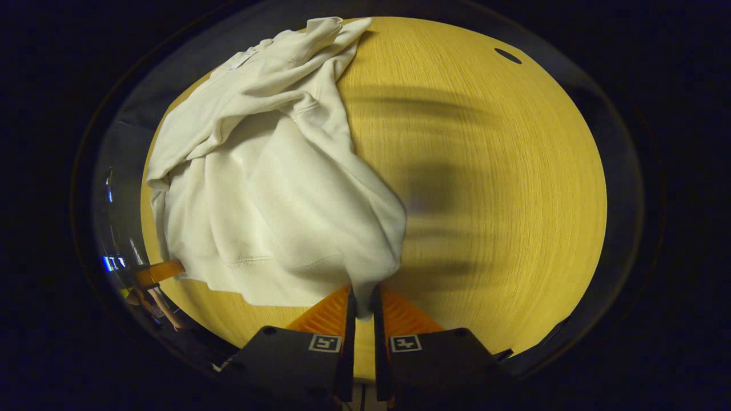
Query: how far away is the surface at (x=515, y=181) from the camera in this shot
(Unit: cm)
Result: 12.2
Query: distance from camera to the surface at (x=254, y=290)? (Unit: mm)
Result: 136
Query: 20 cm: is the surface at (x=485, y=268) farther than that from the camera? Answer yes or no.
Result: No
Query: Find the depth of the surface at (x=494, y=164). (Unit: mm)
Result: 125
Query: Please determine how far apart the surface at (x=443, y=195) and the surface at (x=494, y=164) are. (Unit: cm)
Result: 6.0
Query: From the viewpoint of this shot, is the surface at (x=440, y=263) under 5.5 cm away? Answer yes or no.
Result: No
